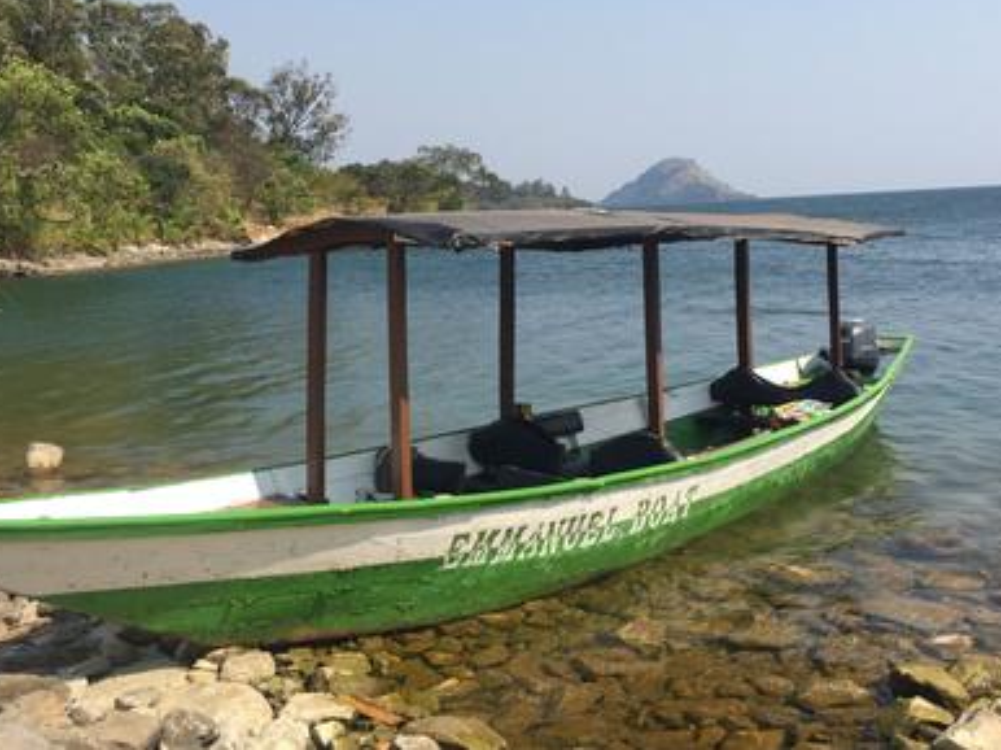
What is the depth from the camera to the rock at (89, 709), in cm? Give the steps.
Opposite edges: (69, 711), (114, 708)
True size parallel to the image plane ≈ 28.2 cm
Apparent size = sqrt((114 - 69)^2 + (711 - 708)^2) = 45 px
Focal length ≈ 1070 px
Depth = focal length * true size / apparent size = 1070 * 28.2 / 45 = 670.5 cm
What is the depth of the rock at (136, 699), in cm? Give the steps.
Opposite edges: (115, 701), (162, 694)
True size parallel to the image plane ≈ 30.9 cm
Apparent size = sqrt((162 - 115)^2 + (701 - 694)^2) = 48 px
Depth = focal length * true size / apparent size = 1070 * 30.9 / 48 = 688.8 cm
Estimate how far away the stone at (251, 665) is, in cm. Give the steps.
Opposite edges: (218, 667), (276, 667)
True size parallel to the image plane ≈ 40.7 cm
Apparent size = 276 - 218 = 58 px
Depth = focal length * true size / apparent size = 1070 * 40.7 / 58 = 750.8 cm
